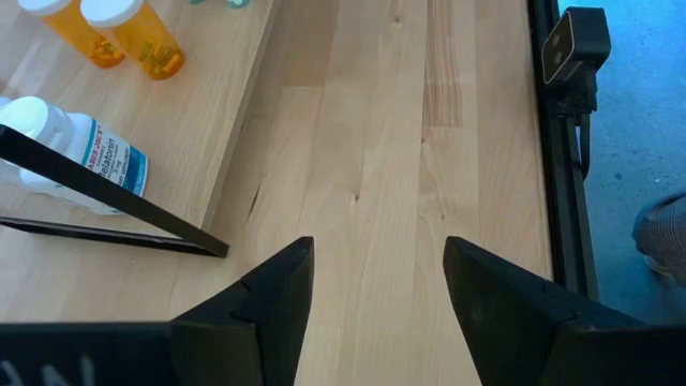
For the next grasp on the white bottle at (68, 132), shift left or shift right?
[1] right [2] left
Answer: 2
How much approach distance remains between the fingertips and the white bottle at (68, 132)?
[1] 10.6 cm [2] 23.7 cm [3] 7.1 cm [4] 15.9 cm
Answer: 1
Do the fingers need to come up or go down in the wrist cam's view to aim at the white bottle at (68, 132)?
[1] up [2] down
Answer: 1
